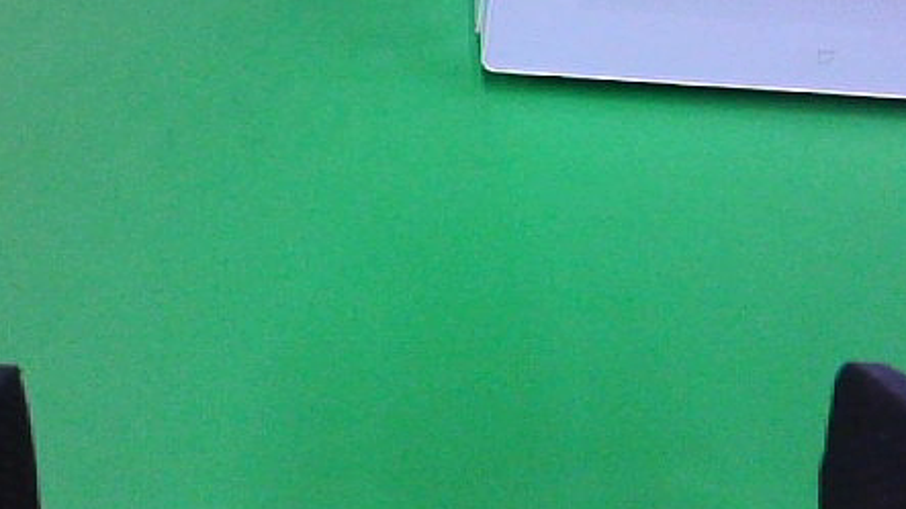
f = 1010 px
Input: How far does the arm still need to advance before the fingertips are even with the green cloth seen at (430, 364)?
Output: about 24.3 centimeters
